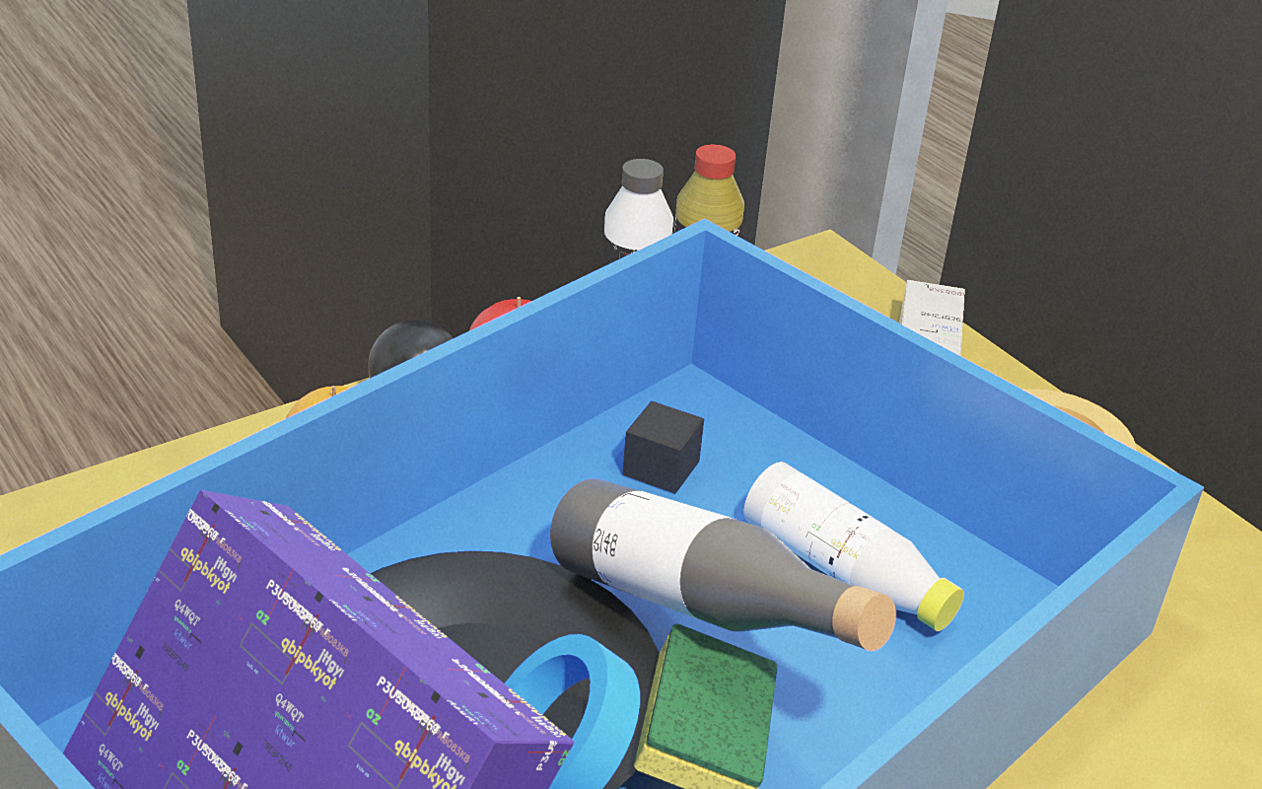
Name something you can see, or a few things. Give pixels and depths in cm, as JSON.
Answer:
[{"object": "sponge", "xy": [707, 714], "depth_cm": 87.9}]

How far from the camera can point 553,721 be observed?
921 mm

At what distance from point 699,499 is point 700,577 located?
214mm

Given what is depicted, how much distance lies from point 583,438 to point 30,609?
411mm

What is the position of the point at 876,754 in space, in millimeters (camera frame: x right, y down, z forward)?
(117, 172, 768)

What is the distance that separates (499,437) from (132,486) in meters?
0.245

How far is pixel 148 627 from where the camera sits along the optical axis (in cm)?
80.9

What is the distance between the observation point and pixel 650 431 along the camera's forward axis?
3.560ft

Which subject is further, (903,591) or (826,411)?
(826,411)

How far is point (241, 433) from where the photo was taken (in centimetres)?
112.4

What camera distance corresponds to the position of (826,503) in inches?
40.44

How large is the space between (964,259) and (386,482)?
2.328 feet

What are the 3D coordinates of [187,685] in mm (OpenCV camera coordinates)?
(-216, 142, 787)

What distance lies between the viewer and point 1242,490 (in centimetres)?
133.0

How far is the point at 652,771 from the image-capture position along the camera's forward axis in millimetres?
860

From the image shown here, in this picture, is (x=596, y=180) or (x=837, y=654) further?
(x=596, y=180)

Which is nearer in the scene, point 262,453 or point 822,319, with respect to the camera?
point 262,453

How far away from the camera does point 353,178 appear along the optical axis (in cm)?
209.3
